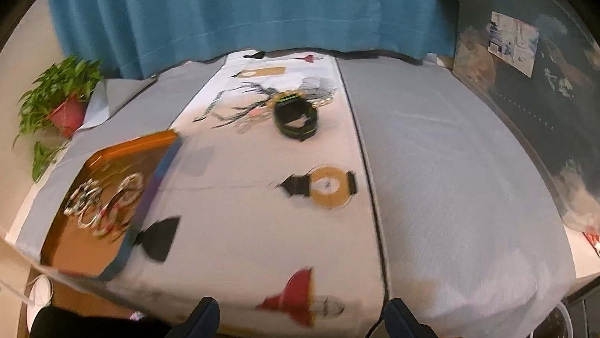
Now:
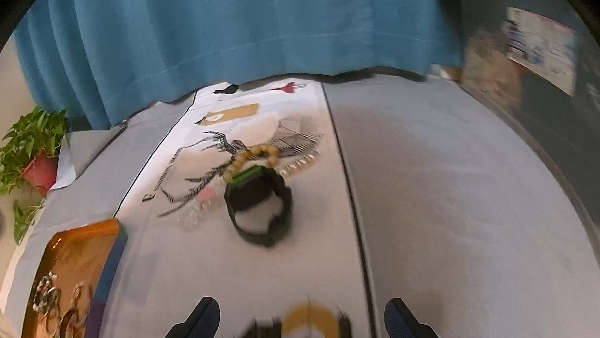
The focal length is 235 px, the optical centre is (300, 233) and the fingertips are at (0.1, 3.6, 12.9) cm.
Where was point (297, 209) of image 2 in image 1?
[319, 123]
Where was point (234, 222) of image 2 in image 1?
[277, 125]
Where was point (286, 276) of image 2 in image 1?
[313, 153]
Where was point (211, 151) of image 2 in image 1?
[251, 93]
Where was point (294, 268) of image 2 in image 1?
[318, 150]
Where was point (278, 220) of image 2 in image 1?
[310, 122]
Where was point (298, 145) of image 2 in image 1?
[319, 93]
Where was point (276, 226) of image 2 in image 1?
[309, 125]
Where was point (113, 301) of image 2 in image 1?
[171, 177]
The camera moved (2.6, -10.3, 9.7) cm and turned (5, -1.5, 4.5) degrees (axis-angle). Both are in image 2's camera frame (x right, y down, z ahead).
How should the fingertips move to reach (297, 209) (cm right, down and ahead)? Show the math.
Match in image 1: (319, 123)
Lens distortion: too large to triangulate
Depth: about 21.4 cm
Right of the camera = (x - centre x) * depth / focal length = (297 - 300) * 21.4 / 235 = -0.3 cm
Down from the camera = (y - centre y) * depth / focal length = (209 - 233) * 21.4 / 235 = -2.2 cm
From the fingertips = (right, down, depth) - fingertips = (-0.3, -2.2, 21.4) - (0.1, 3.6, 12.9) = (-0.4, -5.8, 8.5) cm
Would closing now pinch that exact spot? no
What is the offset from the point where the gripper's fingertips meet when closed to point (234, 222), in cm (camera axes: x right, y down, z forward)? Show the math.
Match in image 1: (277, 125)
Lens distortion: too large to triangulate
Depth: about 19.9 cm
Right of the camera: about -5.8 cm
Down from the camera: about -1.0 cm
From the fingertips = (right, down, depth) - fingertips = (-5.8, -1.0, 19.9) - (0.1, 3.6, 12.9) = (-5.9, -4.6, 7.0) cm
Would closing now pinch that exact spot? no
